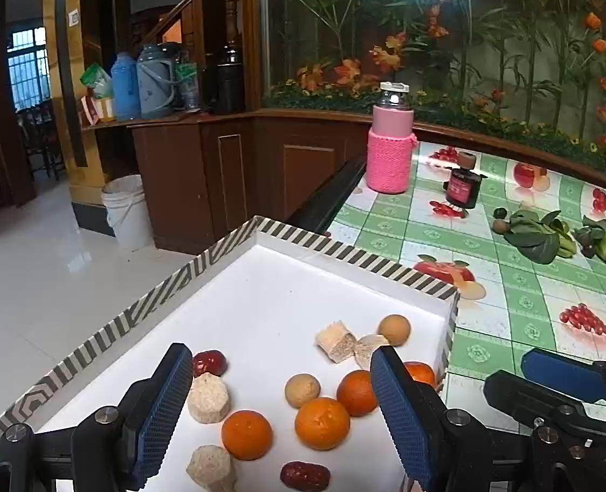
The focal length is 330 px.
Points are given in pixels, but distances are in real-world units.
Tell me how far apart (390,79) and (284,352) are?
130.1 centimetres

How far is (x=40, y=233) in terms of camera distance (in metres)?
1.955

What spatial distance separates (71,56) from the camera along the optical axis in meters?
1.339

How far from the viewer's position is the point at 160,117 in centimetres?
135.4

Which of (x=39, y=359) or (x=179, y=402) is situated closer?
(x=179, y=402)

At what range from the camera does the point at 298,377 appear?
0.208 metres

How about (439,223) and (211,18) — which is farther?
(211,18)

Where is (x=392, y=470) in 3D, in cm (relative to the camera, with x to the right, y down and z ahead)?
(5.9, 13.8, 16.8)

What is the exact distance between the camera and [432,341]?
26.5cm

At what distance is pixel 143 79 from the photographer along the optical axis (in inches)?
49.19

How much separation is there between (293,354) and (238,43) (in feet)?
5.129

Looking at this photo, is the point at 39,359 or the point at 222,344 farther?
the point at 39,359

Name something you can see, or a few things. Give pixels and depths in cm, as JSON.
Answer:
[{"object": "dark jar", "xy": [462, 184], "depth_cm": 50.7}, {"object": "pink-sleeved bottle", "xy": [388, 146], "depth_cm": 50.8}]

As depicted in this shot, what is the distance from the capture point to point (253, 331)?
0.265 m

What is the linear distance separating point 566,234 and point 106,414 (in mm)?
588

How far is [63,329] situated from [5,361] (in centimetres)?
36.2

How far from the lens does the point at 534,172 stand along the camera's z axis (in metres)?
0.567

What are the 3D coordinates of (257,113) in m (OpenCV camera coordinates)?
(-0.191, -0.584, 1.368)
